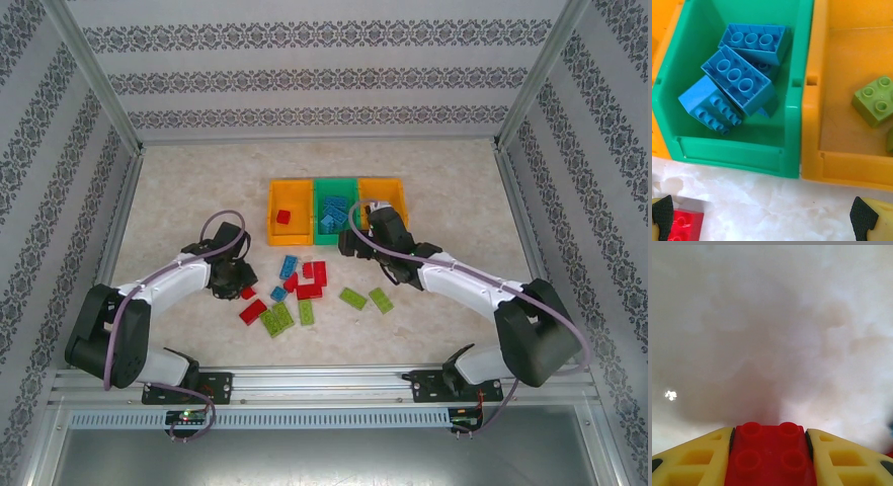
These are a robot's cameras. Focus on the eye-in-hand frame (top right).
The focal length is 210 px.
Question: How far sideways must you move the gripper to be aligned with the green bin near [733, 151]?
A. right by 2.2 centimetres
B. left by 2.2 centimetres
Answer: B

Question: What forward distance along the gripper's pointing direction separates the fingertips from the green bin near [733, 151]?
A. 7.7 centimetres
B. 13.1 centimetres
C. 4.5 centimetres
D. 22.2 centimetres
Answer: A

